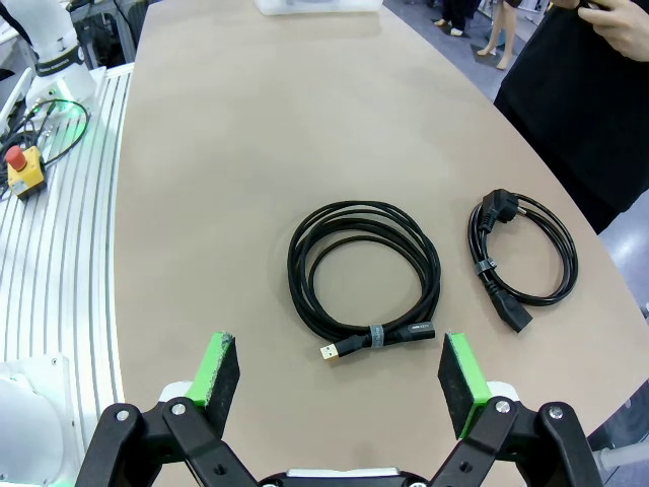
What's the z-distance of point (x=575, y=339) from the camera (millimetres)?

Roughly 335 mm from the viewpoint.

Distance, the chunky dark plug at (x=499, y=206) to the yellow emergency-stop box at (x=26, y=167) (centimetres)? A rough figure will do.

Roughly 80 cm in a straight line.

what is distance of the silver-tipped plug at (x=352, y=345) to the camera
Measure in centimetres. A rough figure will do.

30 cm.

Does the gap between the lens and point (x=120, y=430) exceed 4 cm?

Yes

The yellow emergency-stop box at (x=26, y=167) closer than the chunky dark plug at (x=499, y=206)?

No

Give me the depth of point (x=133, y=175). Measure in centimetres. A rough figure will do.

Point (x=133, y=175) sits about 41 cm away.

